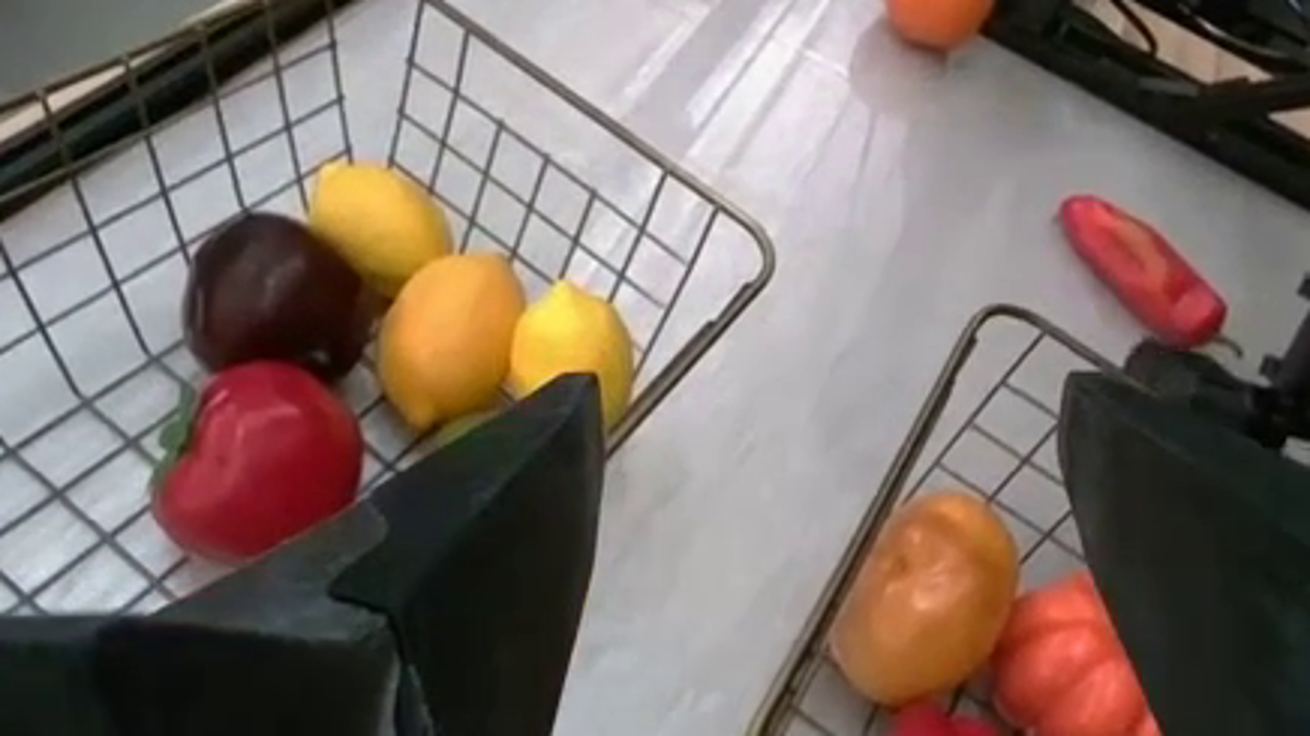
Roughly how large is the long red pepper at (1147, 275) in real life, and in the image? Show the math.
Actual size ≈ 11.9 cm
Edge pixels: (1072, 196), (1206, 338)
Size in the image = √((1206 − 1072)² + (338 − 196)²) = 195 px
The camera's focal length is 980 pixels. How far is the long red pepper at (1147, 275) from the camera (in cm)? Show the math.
Distance from the camera = focal length × actual size / size in the image = 980 × 11.9 / 195 = 59.8 cm
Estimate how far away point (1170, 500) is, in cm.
8.4
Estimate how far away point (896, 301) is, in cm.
55.5
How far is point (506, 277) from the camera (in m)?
0.417
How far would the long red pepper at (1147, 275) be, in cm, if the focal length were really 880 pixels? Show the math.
Distance from the camera = focal length × actual size / size in the image = 880 × 11.9 / 195 = 53.7 cm
